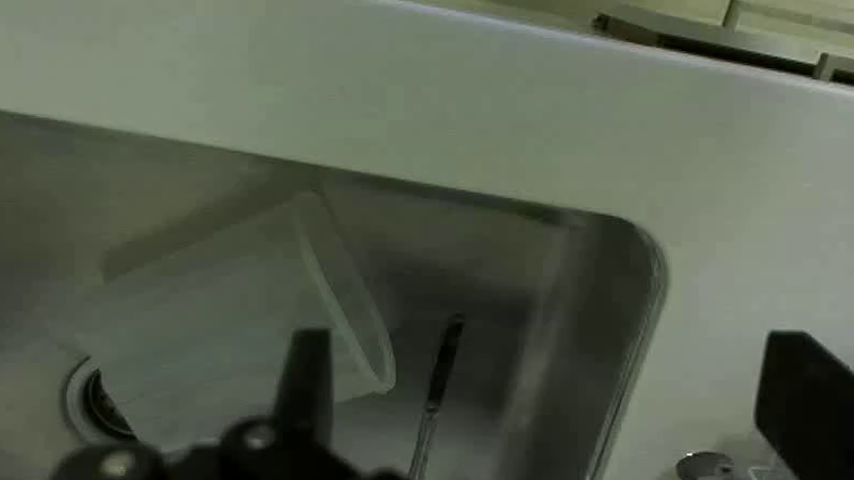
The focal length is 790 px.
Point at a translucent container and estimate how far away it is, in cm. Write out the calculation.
Position in the image: (186, 325)
Endpoints: (108, 392), (363, 282)
Span in pixels = sqrt((363 - 108)**2 + (392 - 282)**2) = 278 px
Actual span ~ 22.5 cm
Distance from the camera = focal length * actual span / span in pixels = 790 * 22.5 / 278 = 63.9 cm
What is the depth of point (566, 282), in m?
0.659
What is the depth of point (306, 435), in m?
0.124
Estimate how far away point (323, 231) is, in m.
0.601
